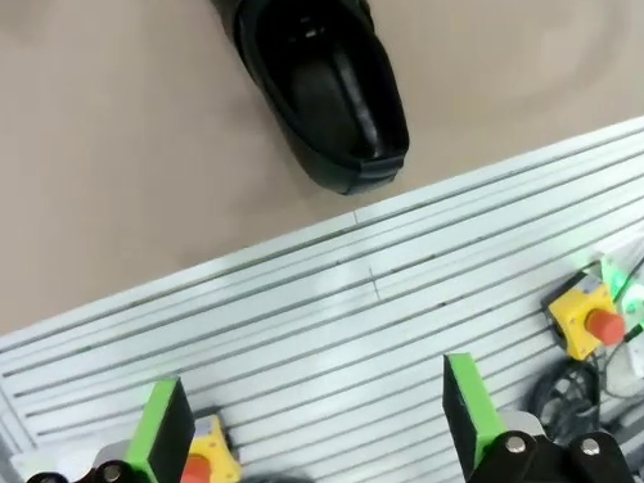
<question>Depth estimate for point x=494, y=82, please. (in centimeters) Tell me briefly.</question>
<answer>Point x=494, y=82 appears at a camera distance of 33.7 cm.</answer>
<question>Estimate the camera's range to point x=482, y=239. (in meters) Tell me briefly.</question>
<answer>Point x=482, y=239 has a depth from the camera of 0.513 m.</answer>
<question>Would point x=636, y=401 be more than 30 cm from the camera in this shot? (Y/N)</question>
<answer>Y</answer>
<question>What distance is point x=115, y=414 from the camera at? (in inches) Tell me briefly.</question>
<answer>Point x=115, y=414 lies at roughly 19.5 in from the camera.</answer>
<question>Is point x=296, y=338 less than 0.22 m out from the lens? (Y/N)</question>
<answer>N</answer>
